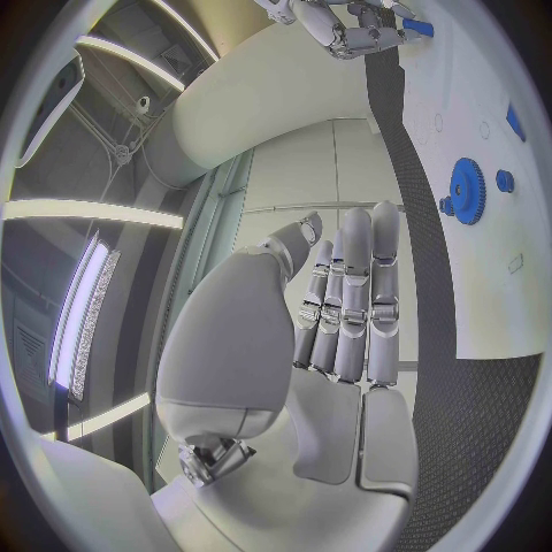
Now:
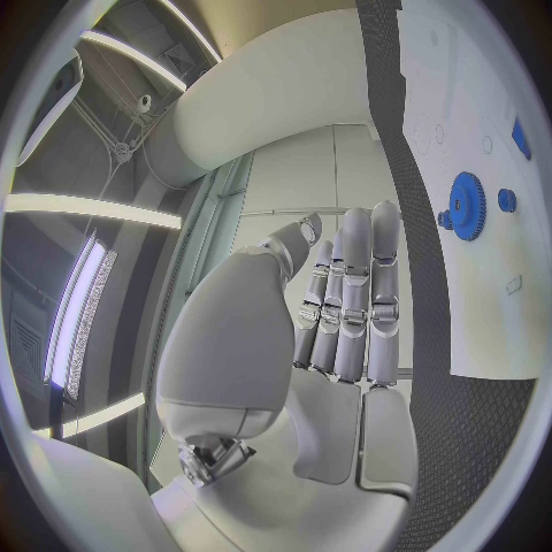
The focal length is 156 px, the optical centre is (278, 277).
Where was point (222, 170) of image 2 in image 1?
[222, 169]
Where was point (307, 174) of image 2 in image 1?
[308, 169]
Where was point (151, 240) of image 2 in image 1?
[153, 241]
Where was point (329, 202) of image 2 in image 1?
[330, 197]
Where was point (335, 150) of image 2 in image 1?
[335, 144]
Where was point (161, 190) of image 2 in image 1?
[162, 191]
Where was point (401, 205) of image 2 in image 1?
[403, 194]
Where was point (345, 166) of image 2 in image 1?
[345, 160]
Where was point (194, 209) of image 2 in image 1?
[195, 209]
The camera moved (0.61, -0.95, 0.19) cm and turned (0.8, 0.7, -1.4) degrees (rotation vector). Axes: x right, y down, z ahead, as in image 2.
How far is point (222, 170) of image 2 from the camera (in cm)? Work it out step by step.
In image 1: (222, 169)
Lens distortion: too large to triangulate
Depth ≈ 191.6 cm
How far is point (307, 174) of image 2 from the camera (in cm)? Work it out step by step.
In image 1: (308, 169)
Lens distortion: too large to triangulate
Depth ≈ 122.0 cm
